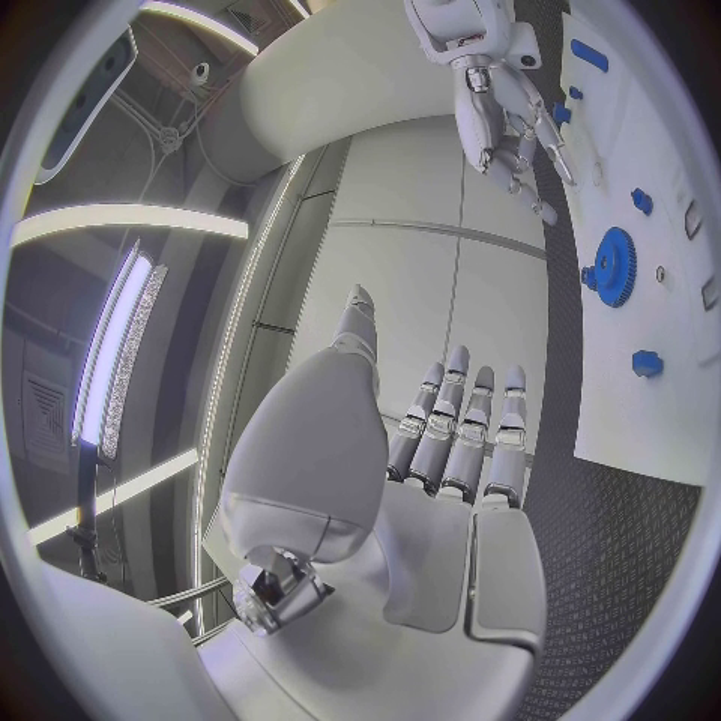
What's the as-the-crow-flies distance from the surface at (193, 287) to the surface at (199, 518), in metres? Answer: About 1.784 metres
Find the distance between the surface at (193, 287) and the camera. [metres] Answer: About 1.521 metres
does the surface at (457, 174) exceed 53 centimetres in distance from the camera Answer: Yes
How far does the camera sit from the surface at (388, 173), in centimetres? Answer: About 109.7 centimetres
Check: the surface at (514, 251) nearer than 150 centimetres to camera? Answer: Yes
